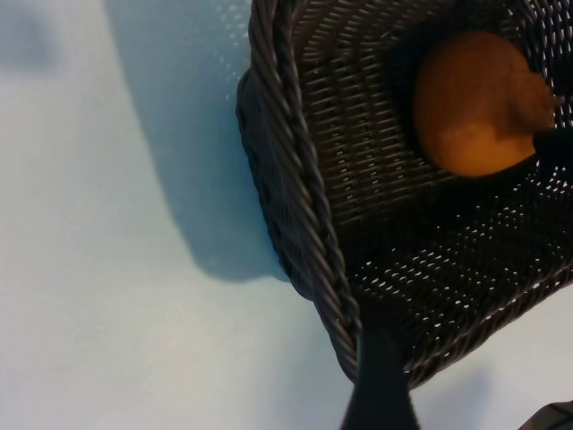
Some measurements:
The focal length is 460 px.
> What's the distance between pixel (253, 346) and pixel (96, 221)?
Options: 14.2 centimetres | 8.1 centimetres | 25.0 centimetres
14.2 centimetres
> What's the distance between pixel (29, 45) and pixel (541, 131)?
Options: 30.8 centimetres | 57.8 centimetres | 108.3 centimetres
30.8 centimetres
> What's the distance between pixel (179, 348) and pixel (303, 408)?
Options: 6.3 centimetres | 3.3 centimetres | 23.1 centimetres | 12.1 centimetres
12.1 centimetres
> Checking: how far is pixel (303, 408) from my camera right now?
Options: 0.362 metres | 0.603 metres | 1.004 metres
0.362 metres
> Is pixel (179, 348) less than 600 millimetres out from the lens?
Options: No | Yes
Yes
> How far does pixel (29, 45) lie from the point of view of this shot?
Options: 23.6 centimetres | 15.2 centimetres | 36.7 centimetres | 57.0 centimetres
23.6 centimetres
